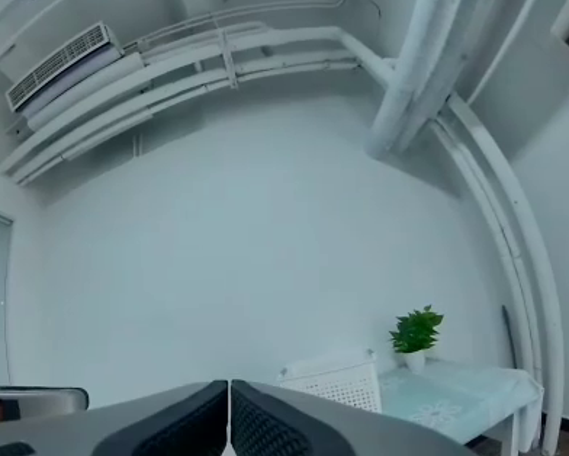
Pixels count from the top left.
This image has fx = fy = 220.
Input: Report the depth value at the spot at pixel (359, 93). Measure in feet. Just the number.
Output: 6.1
Input: What's the distance from my viewpoint to the spot at pixel (349, 208), in feet? Just the number.
Output: 4.5
Input: Between the spot at pixel (320, 127) and the spot at pixel (431, 270), which is nearer the lens?
Output: spot at pixel (431, 270)
Input: Roughly how far is the spot at pixel (349, 208) from the spot at pixel (320, 127) in the actual scene, in feet? Just the number.
Output: 2.3
Input: what is distance of the spot at pixel (330, 235) to the camera
Measure in feet. Just the number.
Output: 4.2
Input: Pick the nearer of the spot at pixel (344, 328) and the spot at pixel (144, 147).
Output: spot at pixel (344, 328)
